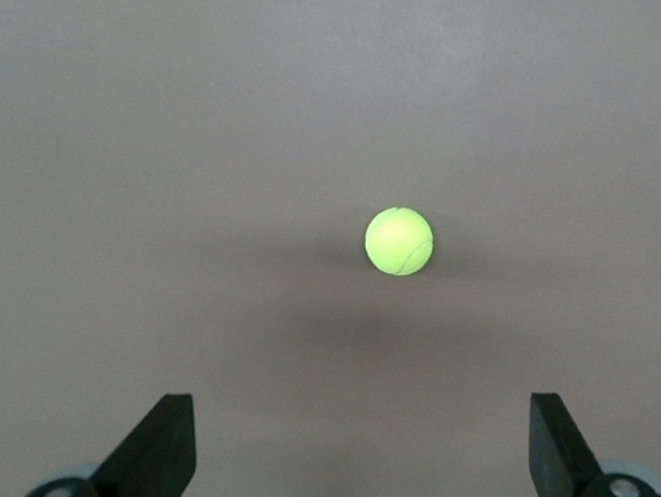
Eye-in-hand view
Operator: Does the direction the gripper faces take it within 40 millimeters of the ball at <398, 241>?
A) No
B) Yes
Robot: B) Yes
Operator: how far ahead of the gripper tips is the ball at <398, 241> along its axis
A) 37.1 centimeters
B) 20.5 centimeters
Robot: A) 37.1 centimeters
